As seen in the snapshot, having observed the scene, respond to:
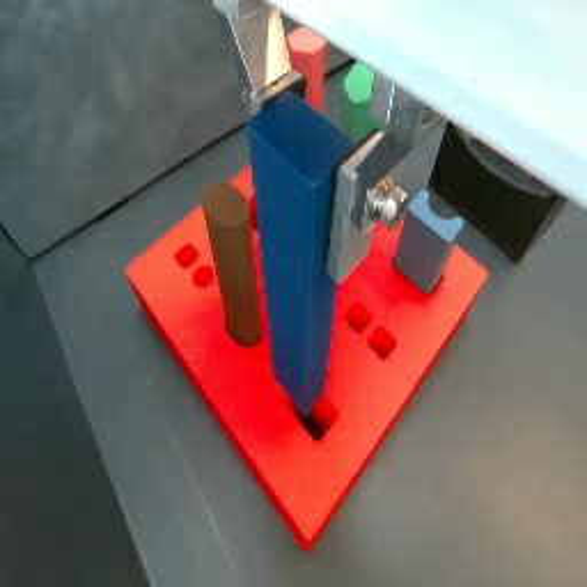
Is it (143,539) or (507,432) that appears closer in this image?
(143,539)

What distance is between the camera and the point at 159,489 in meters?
0.287

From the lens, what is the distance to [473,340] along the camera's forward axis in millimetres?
342

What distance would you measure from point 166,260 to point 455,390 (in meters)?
0.275

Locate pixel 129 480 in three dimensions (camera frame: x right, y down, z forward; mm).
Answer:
(-128, 112, 290)

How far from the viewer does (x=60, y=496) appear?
236 millimetres

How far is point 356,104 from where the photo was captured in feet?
0.847

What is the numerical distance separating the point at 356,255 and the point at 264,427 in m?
0.148

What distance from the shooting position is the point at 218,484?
28.8 cm

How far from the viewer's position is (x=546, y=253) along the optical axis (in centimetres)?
38.8

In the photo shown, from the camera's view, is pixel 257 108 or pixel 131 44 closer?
pixel 257 108

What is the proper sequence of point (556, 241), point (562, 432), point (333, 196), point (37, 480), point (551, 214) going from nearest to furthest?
point (333, 196), point (37, 480), point (562, 432), point (551, 214), point (556, 241)

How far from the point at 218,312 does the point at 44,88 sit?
0.278 m

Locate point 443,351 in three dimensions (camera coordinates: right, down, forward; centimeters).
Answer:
(14.8, 3.9, 33.7)

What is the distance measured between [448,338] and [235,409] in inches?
7.13

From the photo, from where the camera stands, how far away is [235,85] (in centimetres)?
47.1

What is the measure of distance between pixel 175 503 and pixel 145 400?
7.6 cm

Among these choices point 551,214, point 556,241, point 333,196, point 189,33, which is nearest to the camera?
point 333,196

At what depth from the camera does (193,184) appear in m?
0.440

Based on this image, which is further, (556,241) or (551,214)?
(556,241)

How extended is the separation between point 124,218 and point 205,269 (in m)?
0.153

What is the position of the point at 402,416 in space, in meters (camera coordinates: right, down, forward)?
(0.101, 0.078, 0.311)

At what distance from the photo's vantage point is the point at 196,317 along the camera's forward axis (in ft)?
0.985
